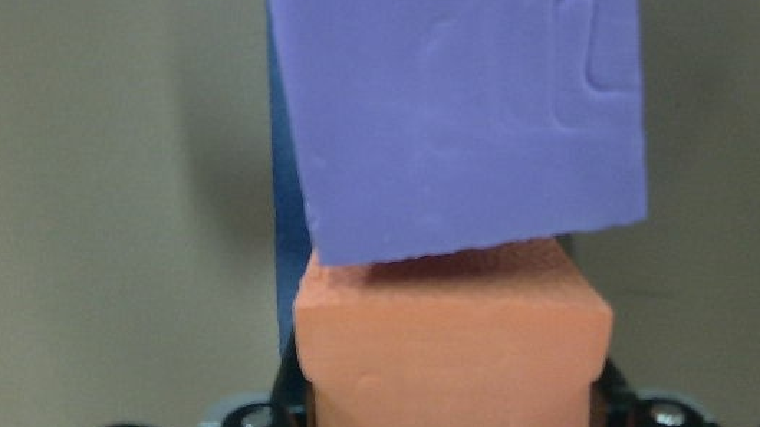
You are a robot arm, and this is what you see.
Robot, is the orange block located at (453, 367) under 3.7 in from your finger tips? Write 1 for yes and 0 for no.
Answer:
1
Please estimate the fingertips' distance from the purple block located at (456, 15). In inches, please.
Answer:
3.3
